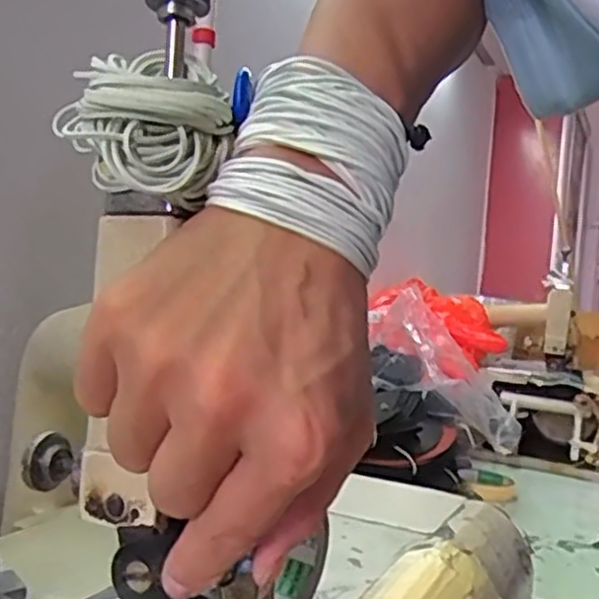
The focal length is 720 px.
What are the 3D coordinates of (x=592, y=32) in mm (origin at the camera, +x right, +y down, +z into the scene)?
(117, -107, 297)

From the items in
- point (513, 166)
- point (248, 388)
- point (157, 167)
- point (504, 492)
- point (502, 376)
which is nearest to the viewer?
point (248, 388)

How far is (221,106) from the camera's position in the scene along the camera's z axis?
24.3 centimetres

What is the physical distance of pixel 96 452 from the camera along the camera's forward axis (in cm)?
24.6

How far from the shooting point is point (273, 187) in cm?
22.7

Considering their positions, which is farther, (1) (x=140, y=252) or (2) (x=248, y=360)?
(1) (x=140, y=252)

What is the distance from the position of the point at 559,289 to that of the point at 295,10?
2.099ft

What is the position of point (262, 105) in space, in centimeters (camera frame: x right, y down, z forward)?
(-1.2, -6.6, 24.4)

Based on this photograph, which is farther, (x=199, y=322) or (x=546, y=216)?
(x=546, y=216)

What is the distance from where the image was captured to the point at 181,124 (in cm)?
22.8

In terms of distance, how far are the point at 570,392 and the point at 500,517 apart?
2.608 ft

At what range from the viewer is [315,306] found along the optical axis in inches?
8.30

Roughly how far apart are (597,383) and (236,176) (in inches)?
50.03

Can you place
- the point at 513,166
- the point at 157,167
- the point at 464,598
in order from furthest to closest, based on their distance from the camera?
1. the point at 513,166
2. the point at 464,598
3. the point at 157,167

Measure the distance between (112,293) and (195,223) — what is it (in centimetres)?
4.1

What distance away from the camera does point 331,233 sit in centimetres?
22.7

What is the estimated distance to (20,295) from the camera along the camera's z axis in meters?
0.566

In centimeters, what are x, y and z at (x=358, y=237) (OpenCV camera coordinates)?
(1.9, -2.0, 23.2)

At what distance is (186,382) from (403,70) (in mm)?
157

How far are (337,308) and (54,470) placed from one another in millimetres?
134

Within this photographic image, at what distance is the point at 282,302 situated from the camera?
0.207 m

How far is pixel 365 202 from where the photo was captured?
23.6 centimetres

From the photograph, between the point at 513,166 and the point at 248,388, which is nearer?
the point at 248,388
